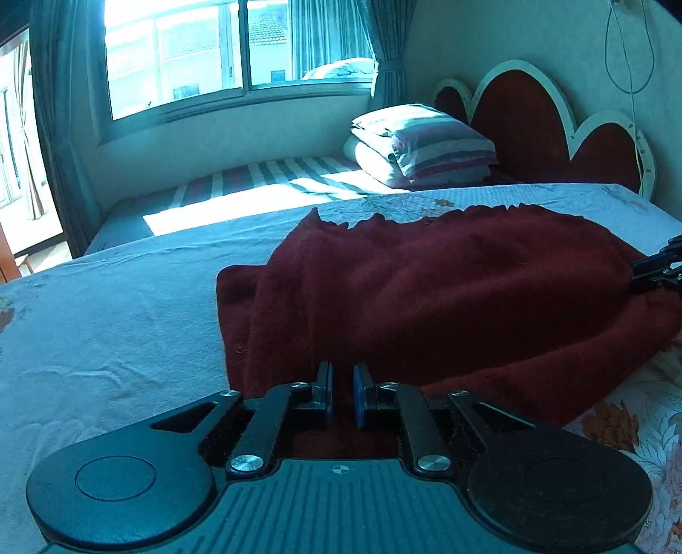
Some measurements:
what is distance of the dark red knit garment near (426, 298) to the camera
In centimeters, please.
Somewhere near 18.9 cm.

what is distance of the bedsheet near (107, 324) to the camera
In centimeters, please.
Somewhere near 23.1 cm.

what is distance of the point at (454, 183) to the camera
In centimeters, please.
Somewhere near 129.9 cm.

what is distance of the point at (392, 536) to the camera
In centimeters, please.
Somewhere near 4.3 cm.

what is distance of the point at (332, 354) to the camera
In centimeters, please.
Somewhere near 16.3 cm.

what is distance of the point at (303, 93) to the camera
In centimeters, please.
Somewhere near 156.7 cm.

